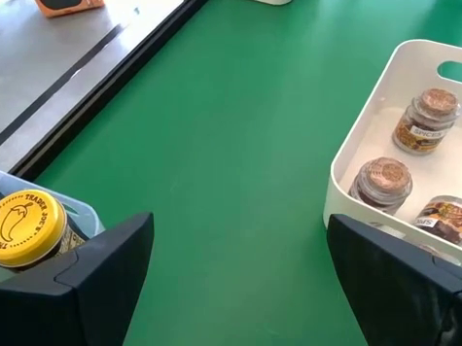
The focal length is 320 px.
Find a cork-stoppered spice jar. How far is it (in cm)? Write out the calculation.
Location: (426, 122)
Edges: (408, 108), (446, 134)
Apparent size = √((446 - 408)² + (134 - 108)²) = 46 px
Actual size ≈ 4.2 cm
Distance = focal length × actual size / apparent size = 320 × 4.2 / 46 = 29.2 cm
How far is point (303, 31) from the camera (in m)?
0.453
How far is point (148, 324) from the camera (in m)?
0.261
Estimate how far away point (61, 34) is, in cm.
213.6
